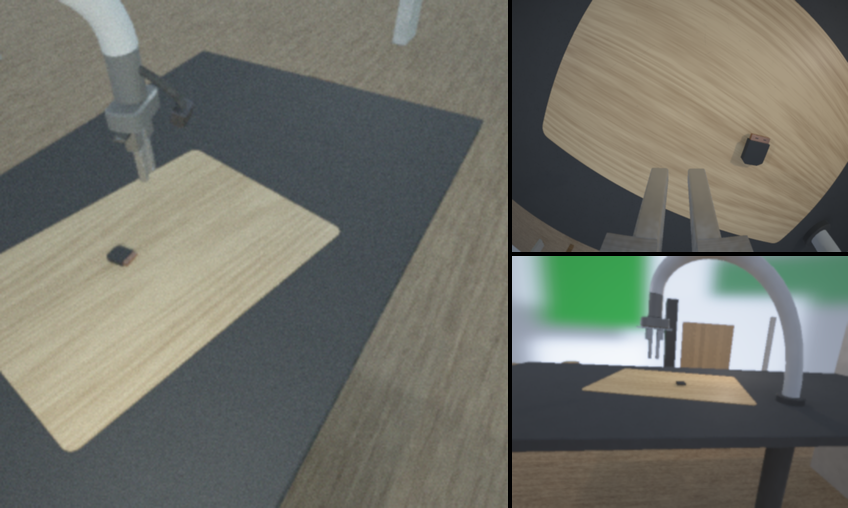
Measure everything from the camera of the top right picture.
How far to the side of the end effector does the plug at x=755, y=150 lie? Answer in inches. Number only. Use signs: + is right. -> +4.2
Estimate how much forward motion is left before the fingertips draw level with the plug at x=755, y=150. Answer in inches. Number only. -> 3.4
